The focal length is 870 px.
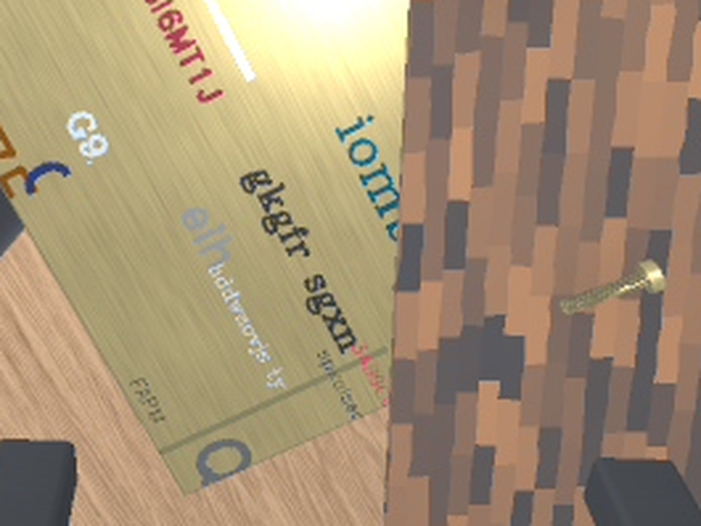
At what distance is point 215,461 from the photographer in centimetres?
47.1

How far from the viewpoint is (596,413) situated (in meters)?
0.48

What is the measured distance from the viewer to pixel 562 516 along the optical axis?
50.1cm

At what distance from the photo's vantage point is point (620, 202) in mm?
448

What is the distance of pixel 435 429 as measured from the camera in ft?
1.56

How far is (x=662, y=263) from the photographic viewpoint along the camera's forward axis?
460 millimetres

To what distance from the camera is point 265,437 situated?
1.542 feet

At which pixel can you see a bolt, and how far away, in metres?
[641, 278], 0.450 metres

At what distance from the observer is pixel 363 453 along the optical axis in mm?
1493
